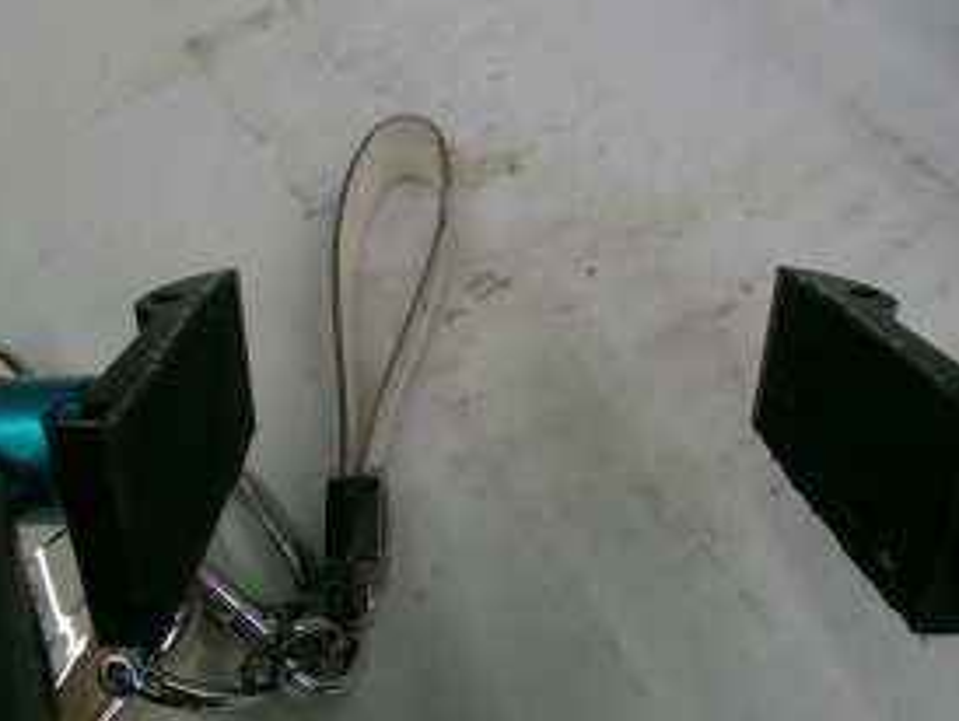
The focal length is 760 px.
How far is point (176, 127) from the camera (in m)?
0.168
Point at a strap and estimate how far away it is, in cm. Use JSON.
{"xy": [400, 155], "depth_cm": 16.3}
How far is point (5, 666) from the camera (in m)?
0.049
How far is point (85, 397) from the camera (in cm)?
7.4
